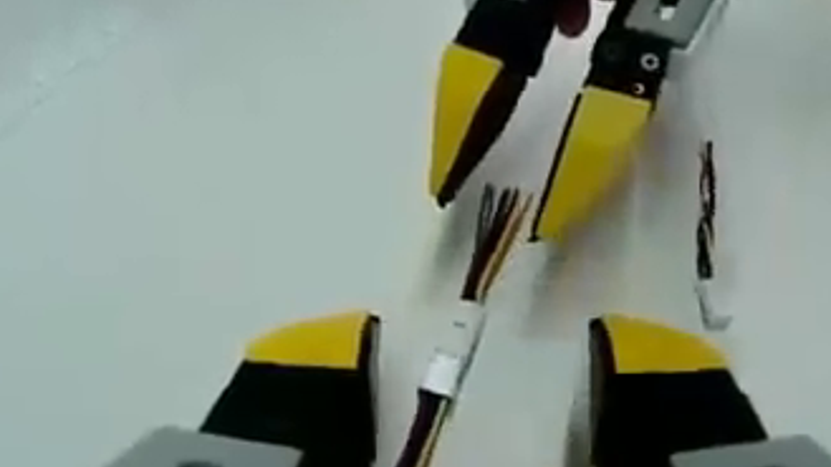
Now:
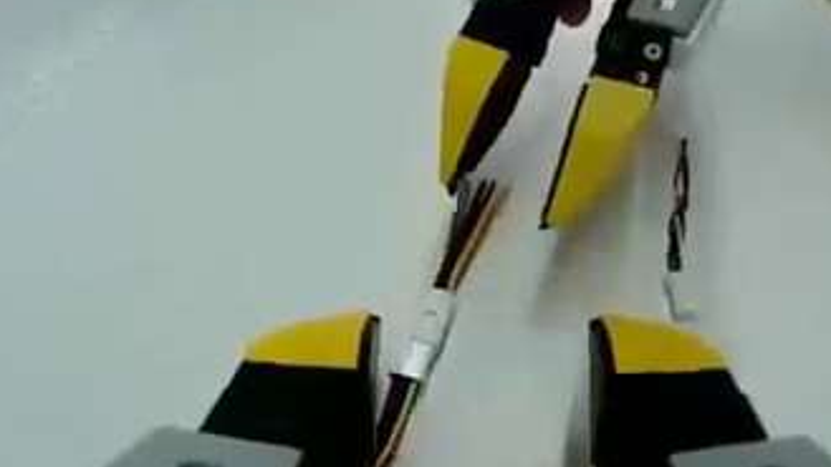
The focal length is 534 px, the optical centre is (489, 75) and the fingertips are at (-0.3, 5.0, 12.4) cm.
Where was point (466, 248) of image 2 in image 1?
[493, 255]
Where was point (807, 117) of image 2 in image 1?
[823, 119]
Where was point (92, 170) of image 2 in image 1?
[94, 175]
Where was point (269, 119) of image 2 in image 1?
[278, 123]
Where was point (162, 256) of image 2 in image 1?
[169, 265]
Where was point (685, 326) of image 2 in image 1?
[703, 331]
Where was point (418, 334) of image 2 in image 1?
[443, 346]
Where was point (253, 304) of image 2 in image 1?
[254, 305]
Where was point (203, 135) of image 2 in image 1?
[210, 139]
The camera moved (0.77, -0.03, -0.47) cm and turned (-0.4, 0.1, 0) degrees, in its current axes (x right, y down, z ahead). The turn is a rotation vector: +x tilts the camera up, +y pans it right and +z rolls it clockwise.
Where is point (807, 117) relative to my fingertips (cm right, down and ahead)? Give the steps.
Match in image 1: (823, 119)
Lens distortion: too large to triangulate
Depth by eye ≈ 25.3 cm
Right of the camera ≈ 17.3 cm
Down from the camera ≈ 2.3 cm
Offset = (right, down, depth) − fingertips = (17.3, 2.3, 25.3) − (-0.3, 5.0, 12.4) = (17.6, -2.7, 12.9) cm
Between the fingers? no
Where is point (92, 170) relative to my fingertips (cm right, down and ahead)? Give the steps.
Match in image 1: (94, 175)
Lens distortion: too large to triangulate
Depth by eye ≈ 21.8 cm
Right of the camera ≈ -20.7 cm
Down from the camera ≈ 5.0 cm
Offset = (right, down, depth) − fingertips = (-20.7, 5.0, 21.8) − (-0.3, 5.0, 12.4) = (-20.4, 0.0, 9.4) cm
Between the fingers? no
